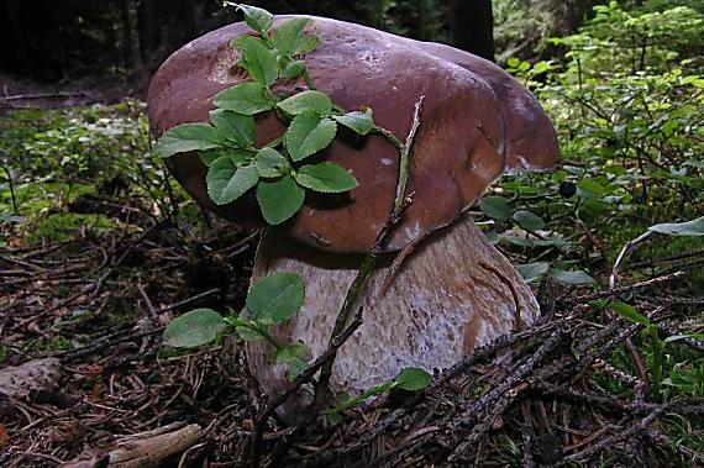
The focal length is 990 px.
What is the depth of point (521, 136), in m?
0.442
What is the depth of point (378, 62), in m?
0.415
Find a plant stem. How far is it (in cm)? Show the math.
Pixel: (369, 257)
Edges: (318, 403), (424, 96)
Span in the image = sqrt((424 - 318)**2 + (403 - 96)**2) = 325 px
Physical span ~ 12.2 cm
Depth = focal length * physical span / span in the image = 990 * 12.2 / 325 = 37.2 cm
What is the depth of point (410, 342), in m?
0.445
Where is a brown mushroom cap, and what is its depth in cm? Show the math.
Pixel: (392, 87)
Edges: (151, 105), (555, 146)
Span in the image = sqrt((555 - 151)**2 + (146 - 105)**2) = 406 px
Physical span ~ 16.9 cm
Depth = focal length * physical span / span in the image = 990 * 16.9 / 406 = 41.2 cm
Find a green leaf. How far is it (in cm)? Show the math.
Pixel: (188, 140)
Edges: (152, 150), (220, 133)
Span in the image = sqrt((220 - 152)**2 + (150 - 133)**2) = 70 px
Physical span ~ 2.7 cm
Depth = focal length * physical span / span in the image = 990 * 2.7 / 70 = 38.2 cm
